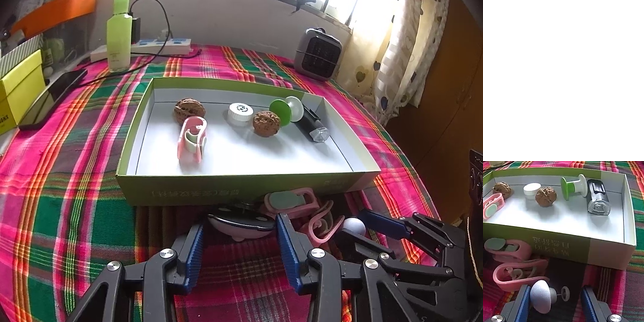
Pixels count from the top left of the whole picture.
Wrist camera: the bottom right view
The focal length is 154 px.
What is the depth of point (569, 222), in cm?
18.2
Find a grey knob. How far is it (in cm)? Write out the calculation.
Pixel: (540, 300)
Edge pixels: (540, 280), (554, 303)
Size in pixels = √((554 − 540)² + (303 − 280)²) = 27 px
Physical size ≈ 2.0 cm
Depth = focal length × physical size ÷ size in pixels = 154 × 2.0 ÷ 27 = 11.4 cm
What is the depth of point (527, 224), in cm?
18.9
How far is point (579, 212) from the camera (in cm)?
19.3
